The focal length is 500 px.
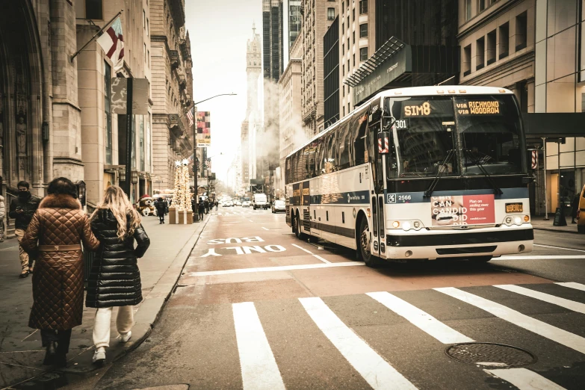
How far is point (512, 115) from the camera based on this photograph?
381 inches

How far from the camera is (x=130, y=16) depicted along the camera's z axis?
121ft

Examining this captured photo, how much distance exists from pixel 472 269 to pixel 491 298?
2975mm

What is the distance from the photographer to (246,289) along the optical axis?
29.7ft

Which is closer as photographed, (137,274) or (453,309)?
(137,274)

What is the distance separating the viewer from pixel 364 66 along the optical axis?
52562mm

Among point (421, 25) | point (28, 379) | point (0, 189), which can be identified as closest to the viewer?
point (28, 379)

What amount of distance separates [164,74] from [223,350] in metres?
57.4

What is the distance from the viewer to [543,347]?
5082 millimetres

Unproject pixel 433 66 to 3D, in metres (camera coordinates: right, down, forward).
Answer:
(11.87, -10.83, 41.72)

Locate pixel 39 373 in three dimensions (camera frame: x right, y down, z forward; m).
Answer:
(-2.41, 1.70, 4.73)

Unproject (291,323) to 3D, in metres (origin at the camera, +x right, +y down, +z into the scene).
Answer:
(-0.02, 1.68, 6.45)

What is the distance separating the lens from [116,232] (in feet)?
16.6

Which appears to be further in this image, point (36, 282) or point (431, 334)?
point (431, 334)

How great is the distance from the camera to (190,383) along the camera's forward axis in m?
4.43

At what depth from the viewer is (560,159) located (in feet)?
94.7

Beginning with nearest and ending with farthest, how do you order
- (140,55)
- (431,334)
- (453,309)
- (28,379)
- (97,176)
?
(28,379) < (431,334) < (453,309) < (97,176) < (140,55)

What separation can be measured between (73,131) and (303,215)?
1231 cm

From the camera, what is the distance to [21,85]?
20.5 meters

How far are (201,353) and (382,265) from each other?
6637mm

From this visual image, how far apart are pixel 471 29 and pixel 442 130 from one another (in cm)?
3334

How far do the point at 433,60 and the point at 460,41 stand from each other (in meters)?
2.58
